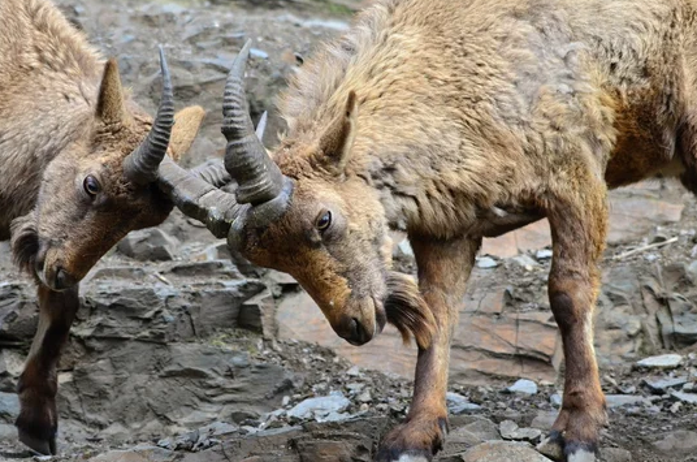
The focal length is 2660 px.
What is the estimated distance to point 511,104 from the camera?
14686mm

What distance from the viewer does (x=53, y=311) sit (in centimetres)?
1741

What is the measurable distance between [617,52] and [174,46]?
30.2ft

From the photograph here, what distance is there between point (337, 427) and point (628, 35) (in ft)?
9.16

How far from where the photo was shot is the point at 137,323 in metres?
18.8

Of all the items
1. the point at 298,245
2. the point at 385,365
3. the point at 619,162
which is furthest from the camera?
the point at 385,365

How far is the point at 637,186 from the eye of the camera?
23092 mm

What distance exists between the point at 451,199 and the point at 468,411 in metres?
2.51

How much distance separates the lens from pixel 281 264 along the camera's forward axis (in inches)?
531

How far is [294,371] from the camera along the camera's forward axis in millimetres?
19042

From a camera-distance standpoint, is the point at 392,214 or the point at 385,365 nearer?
the point at 392,214

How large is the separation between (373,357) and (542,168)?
4764mm

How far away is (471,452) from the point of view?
44.5 feet

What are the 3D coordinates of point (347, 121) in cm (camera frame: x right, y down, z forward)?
(0, -56, 1354)

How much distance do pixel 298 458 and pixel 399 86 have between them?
2.17 meters

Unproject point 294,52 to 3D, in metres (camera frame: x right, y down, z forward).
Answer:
(-0.49, -1.61, 24.05)

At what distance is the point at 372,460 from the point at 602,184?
2157mm

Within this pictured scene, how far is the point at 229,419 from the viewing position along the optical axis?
714 inches

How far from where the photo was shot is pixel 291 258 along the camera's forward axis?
44.0ft

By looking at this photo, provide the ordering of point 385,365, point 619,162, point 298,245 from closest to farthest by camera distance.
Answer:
point 298,245 → point 619,162 → point 385,365

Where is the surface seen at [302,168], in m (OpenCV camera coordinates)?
(-0.24, -0.32, 13.77)

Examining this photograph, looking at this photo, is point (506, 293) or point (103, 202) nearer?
point (103, 202)
